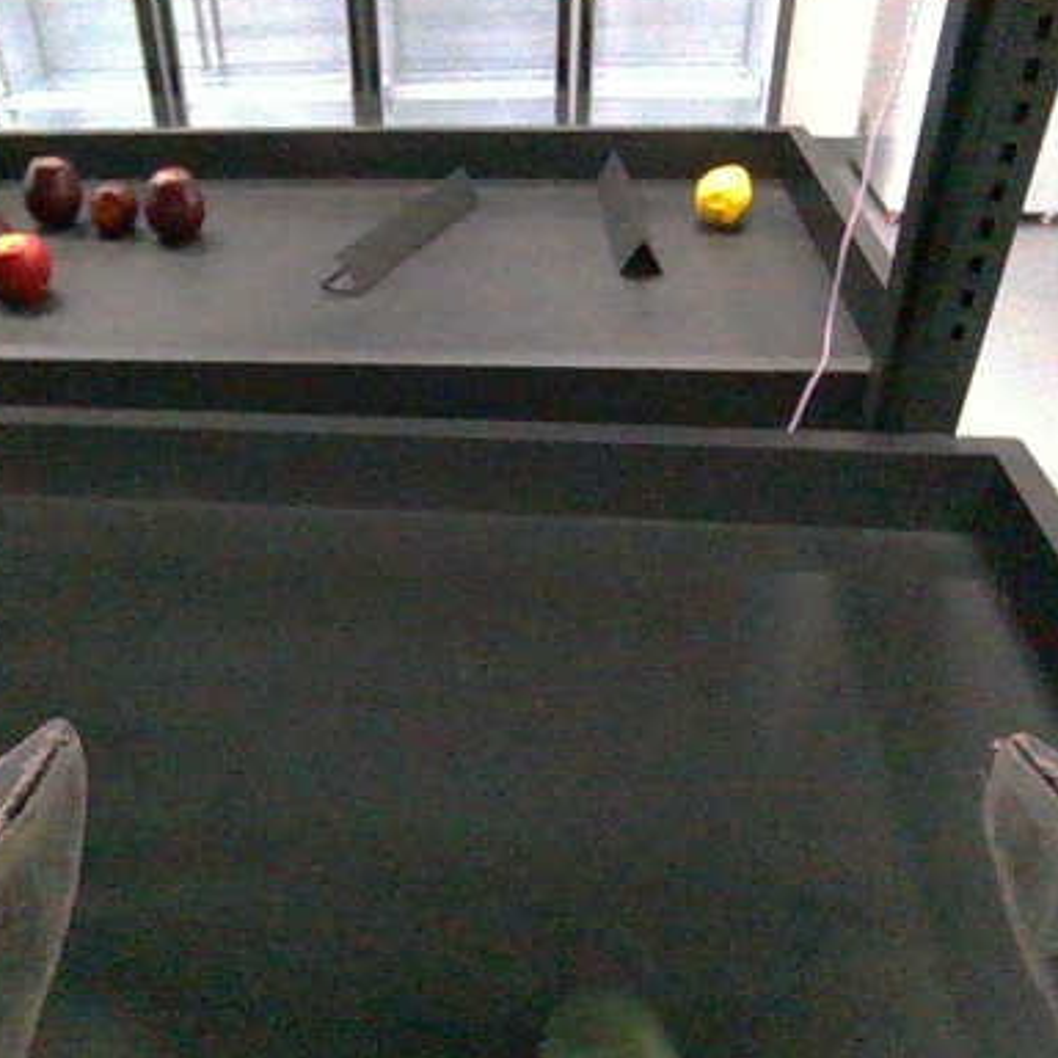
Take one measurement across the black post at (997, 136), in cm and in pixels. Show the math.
Physical span ~ 7.3 cm
Endpoints: (927, 115), (1038, 149)
Span in the image = sqrt((1038 - 927)**2 + (149 - 115)**2) = 116 px
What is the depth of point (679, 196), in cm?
146.2
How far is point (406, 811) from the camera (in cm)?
60.6
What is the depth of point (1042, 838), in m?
0.092
